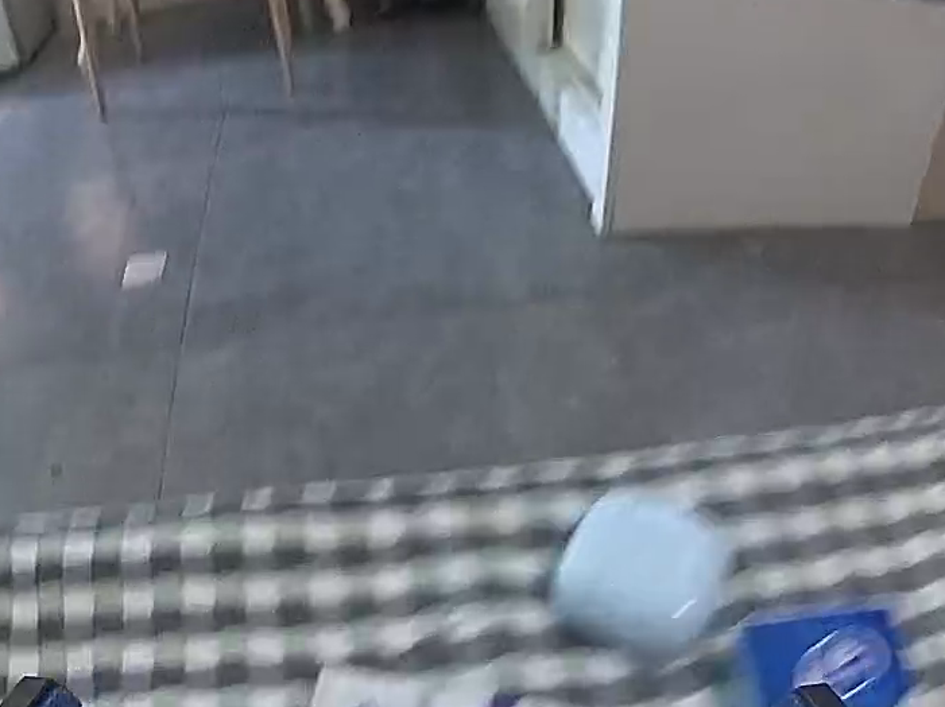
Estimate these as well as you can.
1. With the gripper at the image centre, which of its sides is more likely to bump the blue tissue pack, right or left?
Right
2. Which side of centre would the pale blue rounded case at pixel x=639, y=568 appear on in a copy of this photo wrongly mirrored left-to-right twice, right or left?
Right
